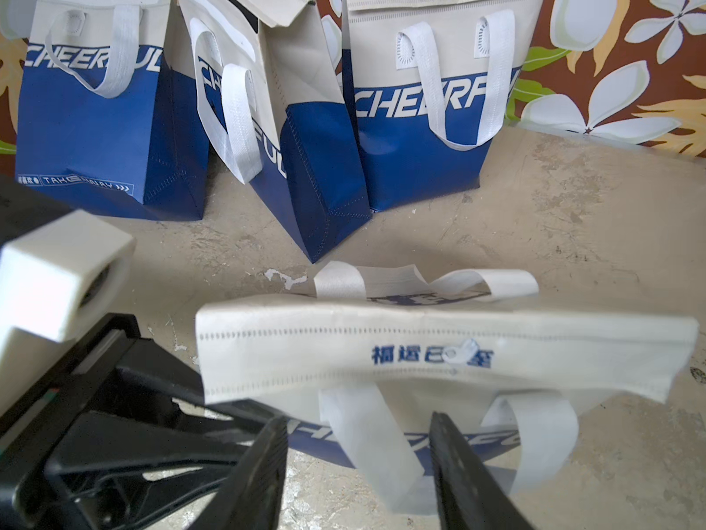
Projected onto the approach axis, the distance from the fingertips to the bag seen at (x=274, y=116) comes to 19.6 centimeters.
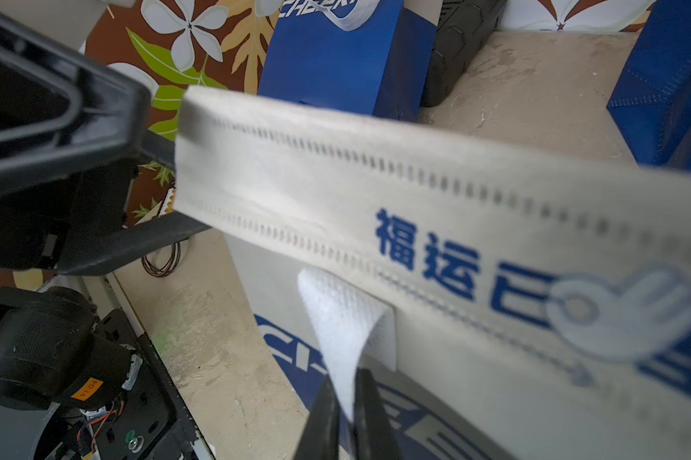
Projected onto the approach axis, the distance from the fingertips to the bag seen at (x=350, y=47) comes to 34.3 centimeters.
